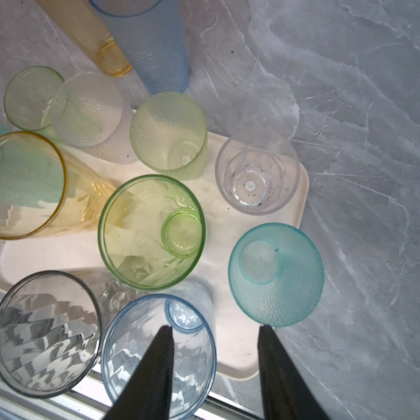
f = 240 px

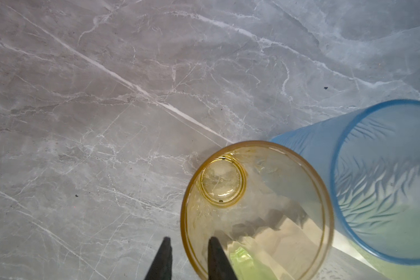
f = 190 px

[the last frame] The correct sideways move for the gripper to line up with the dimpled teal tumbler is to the right.
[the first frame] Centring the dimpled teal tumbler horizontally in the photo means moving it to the left.
